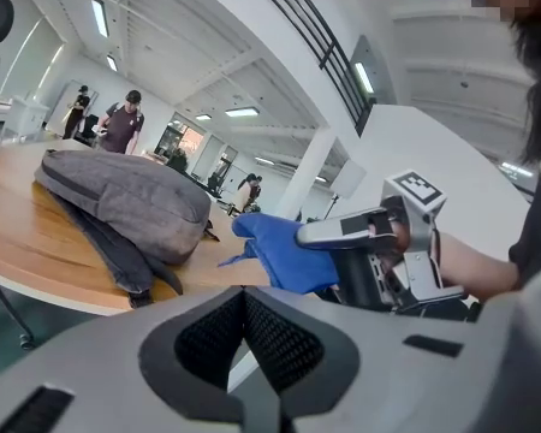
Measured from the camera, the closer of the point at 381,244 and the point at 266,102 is the point at 381,244.
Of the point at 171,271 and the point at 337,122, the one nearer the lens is the point at 171,271.
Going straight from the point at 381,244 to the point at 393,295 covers 6 centimetres.
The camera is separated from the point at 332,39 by 211 centimetres.
